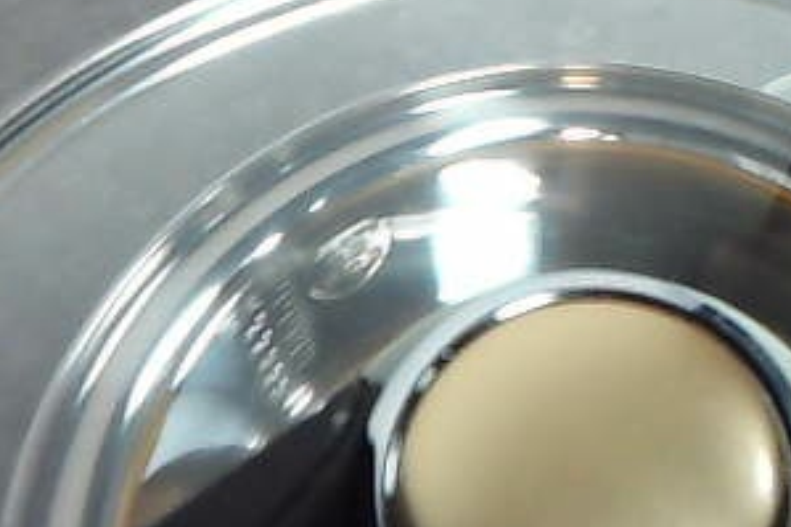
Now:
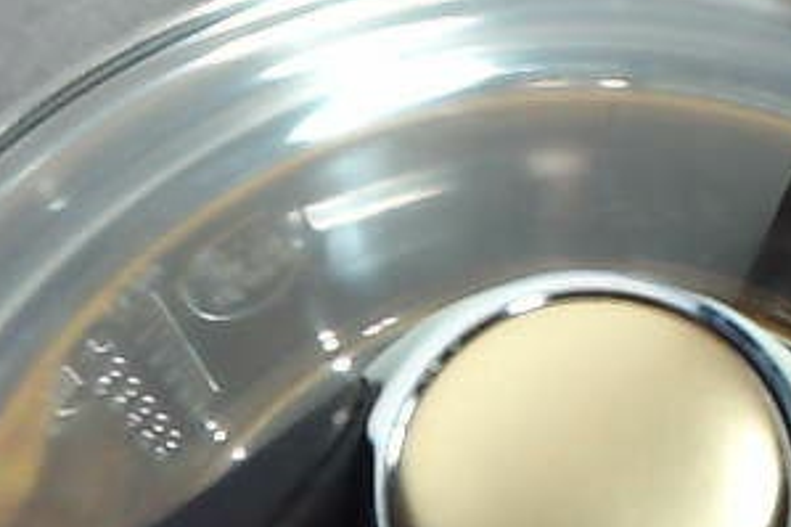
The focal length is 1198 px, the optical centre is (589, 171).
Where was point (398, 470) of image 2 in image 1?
moved
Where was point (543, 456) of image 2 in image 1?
moved
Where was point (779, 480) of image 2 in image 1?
moved
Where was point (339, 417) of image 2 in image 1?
on the gripper
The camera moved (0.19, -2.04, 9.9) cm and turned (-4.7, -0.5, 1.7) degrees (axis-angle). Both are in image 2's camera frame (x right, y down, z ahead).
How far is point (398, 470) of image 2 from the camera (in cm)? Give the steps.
In image 1: it moved, so can't triangulate
Depth ≈ 11.2 cm
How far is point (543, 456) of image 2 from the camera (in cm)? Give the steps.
In image 1: it moved, so can't triangulate
Depth ≈ 11.1 cm
